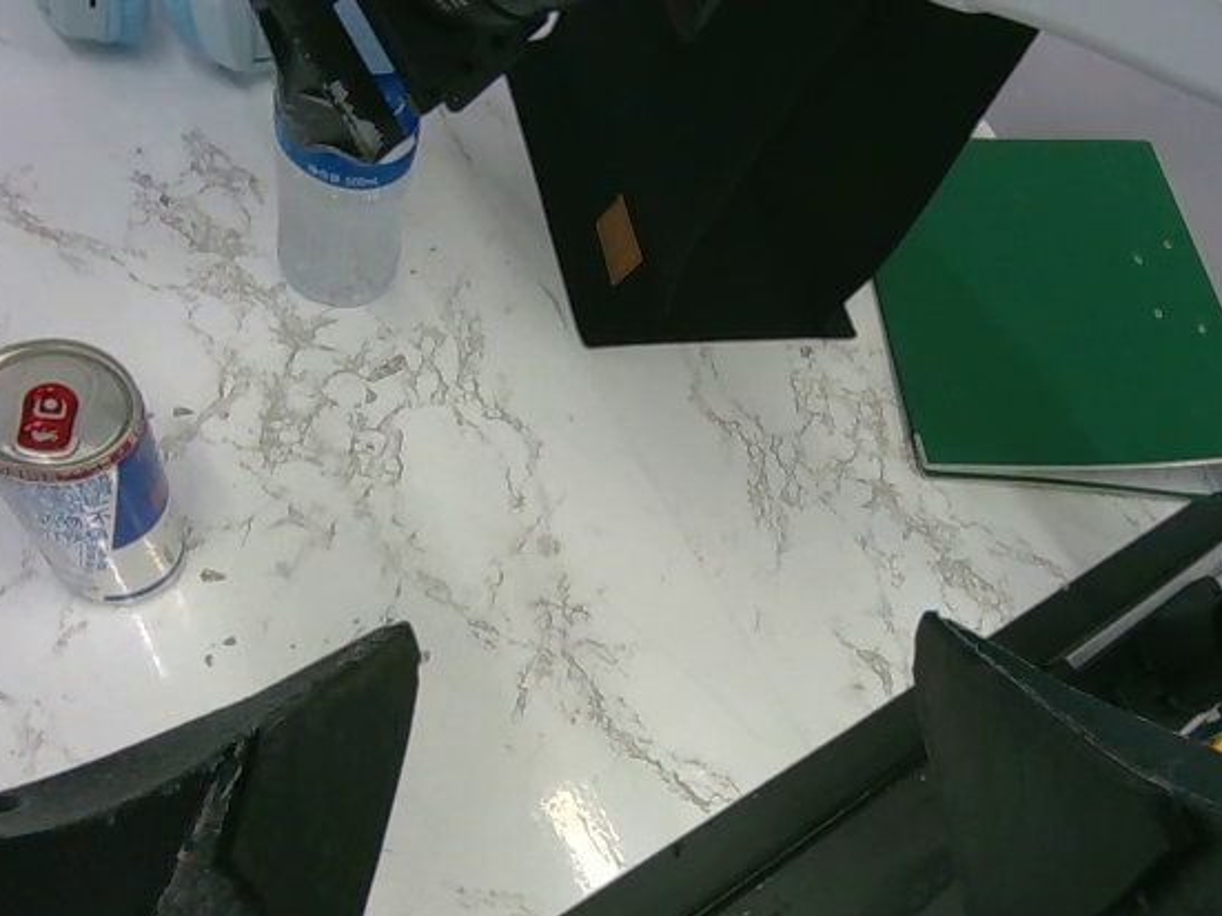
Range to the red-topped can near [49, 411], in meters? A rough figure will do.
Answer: 0.29
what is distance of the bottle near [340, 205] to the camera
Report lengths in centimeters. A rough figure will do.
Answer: 42
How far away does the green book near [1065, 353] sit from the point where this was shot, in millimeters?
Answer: 648
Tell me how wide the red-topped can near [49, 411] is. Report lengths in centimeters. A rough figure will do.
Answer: 6
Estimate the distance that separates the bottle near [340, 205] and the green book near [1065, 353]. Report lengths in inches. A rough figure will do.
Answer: 20
